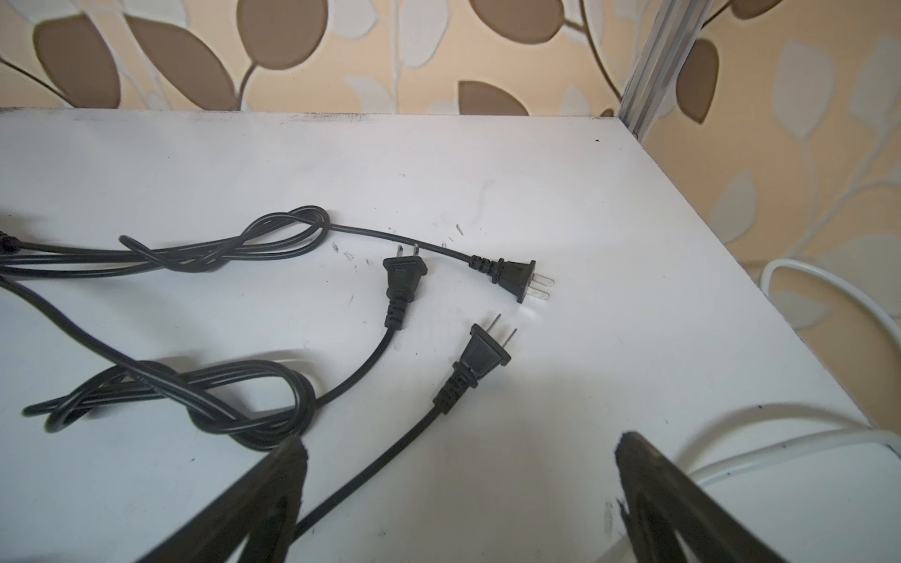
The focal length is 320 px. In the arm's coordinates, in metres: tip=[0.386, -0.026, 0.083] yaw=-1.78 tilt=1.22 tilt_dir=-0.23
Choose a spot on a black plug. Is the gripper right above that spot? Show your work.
Black plug: at (486, 354)
Where the gripper would land: (451, 505)
Offset right in the image ≈ 0.018 m
Offset up in the image ≈ 0.063 m
Image right, in the arm's axes = (cos(yaw), sin(yaw)) = (cos(-1.78), sin(-1.78)) = (-0.208, -0.978)
Image up, in the arm's axes = (-sin(yaw), cos(yaw)) = (0.978, -0.208)
Move = offset right × image right + offset up × image up = 0.018 × (-0.208, -0.978) + 0.063 × (0.978, -0.208) = (0.058, -0.031) m
New position = tip + move = (0.386, -0.026) + (0.058, -0.031) = (0.444, -0.057) m
Distance to move = √(0.058² + (-0.031)²) = 0.066 m
Lined up (within 0.02 m)? 0.066 ≥ 0.02, so no
